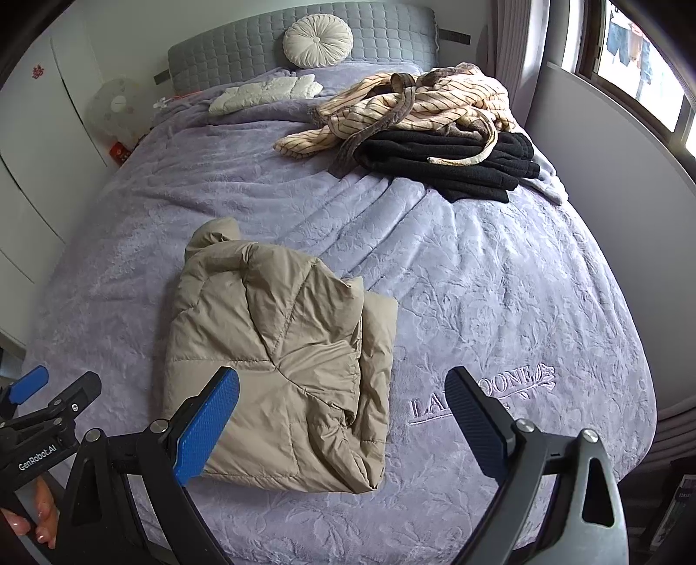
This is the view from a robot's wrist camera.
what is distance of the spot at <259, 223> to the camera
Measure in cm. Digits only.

44.0

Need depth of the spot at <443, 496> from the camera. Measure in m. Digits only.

0.247

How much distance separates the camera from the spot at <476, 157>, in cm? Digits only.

48.2

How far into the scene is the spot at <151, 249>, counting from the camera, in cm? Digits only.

43.3

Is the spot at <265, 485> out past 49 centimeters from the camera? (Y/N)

N

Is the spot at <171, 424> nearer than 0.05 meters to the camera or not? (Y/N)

N

